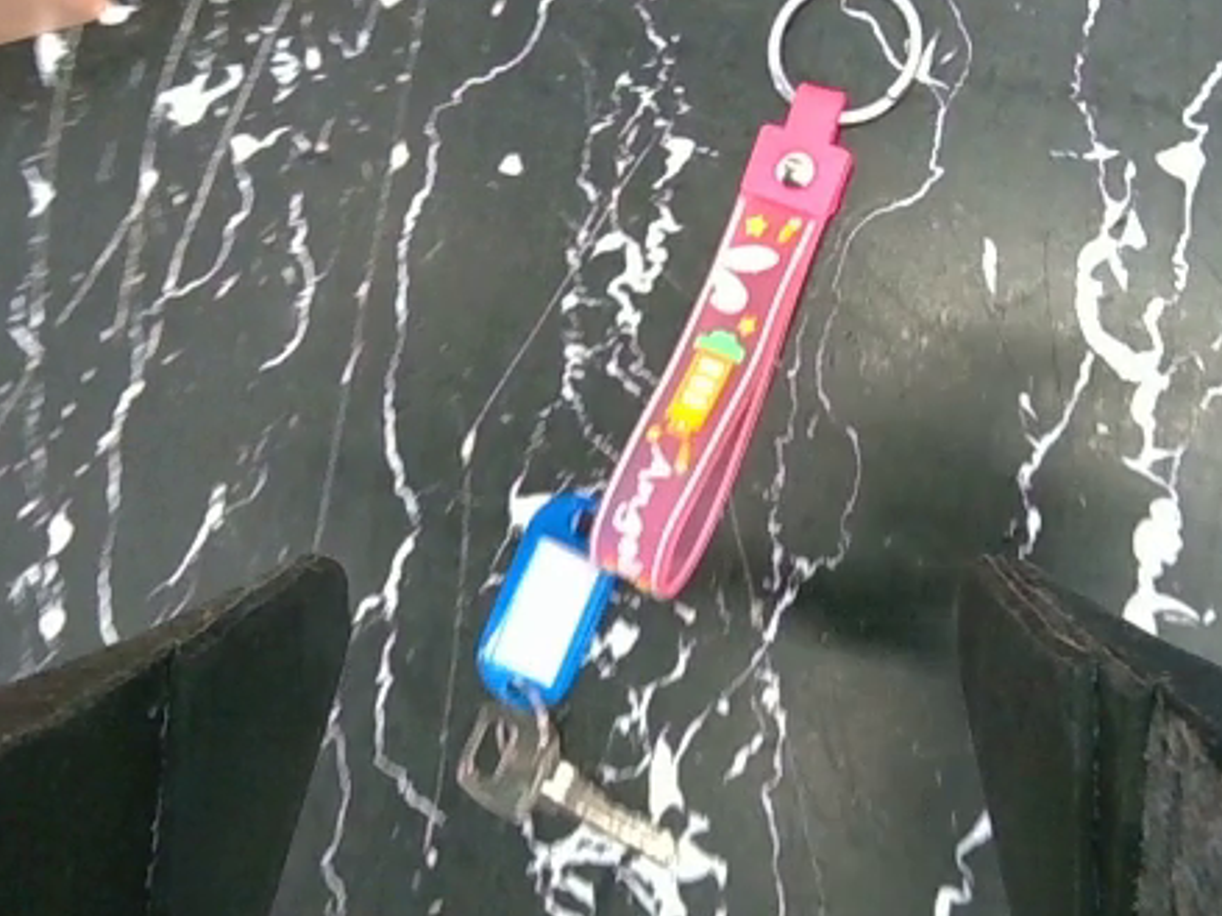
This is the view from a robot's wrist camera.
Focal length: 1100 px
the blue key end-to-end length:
0.048 meters.
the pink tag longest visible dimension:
0.103 meters.
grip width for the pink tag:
0.019 meters.
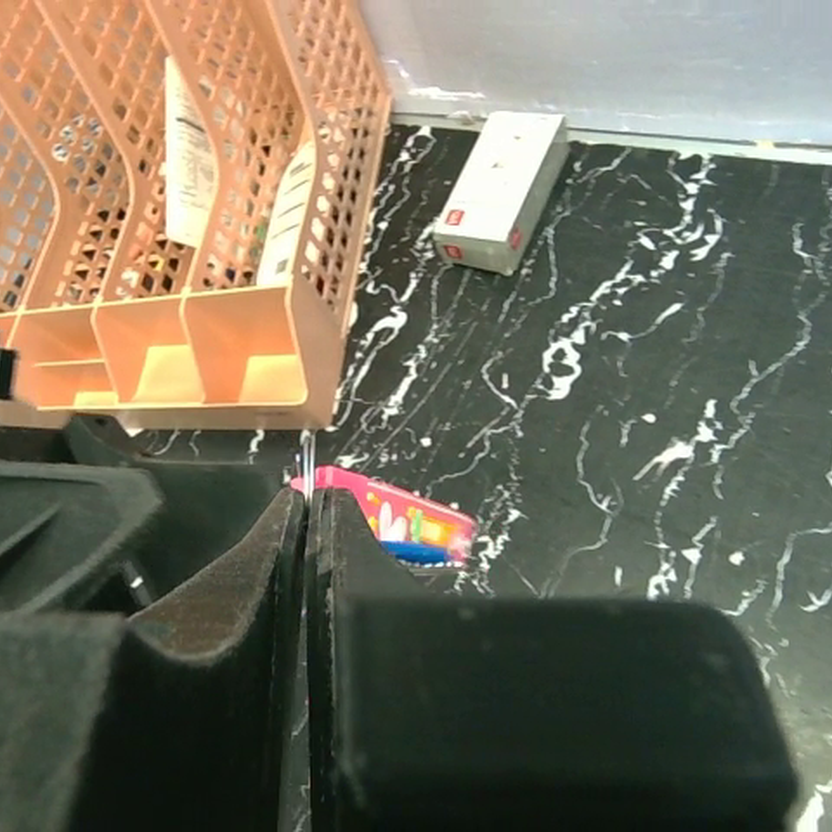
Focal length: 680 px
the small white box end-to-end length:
0.118 meters.
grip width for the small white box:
0.061 meters.
